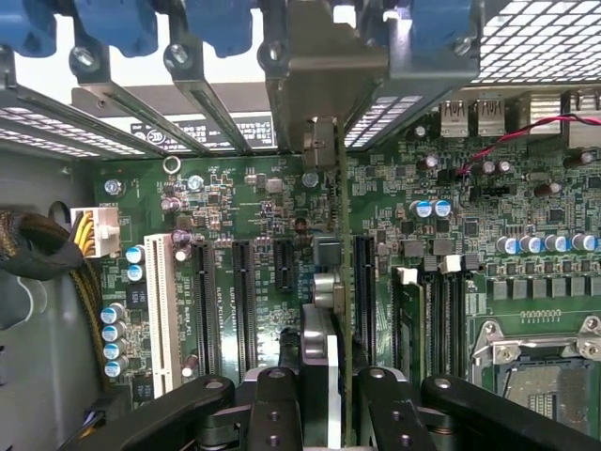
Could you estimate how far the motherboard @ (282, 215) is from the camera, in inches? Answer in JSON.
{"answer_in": 7.5}

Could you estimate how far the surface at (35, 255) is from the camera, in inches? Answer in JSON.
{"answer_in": 5.2}

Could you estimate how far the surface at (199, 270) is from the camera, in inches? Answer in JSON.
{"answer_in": 7.4}

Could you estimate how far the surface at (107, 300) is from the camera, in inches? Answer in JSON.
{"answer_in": 7.4}

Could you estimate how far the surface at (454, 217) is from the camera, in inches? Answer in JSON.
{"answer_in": 7.6}

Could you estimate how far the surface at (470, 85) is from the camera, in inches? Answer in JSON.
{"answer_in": 6.1}

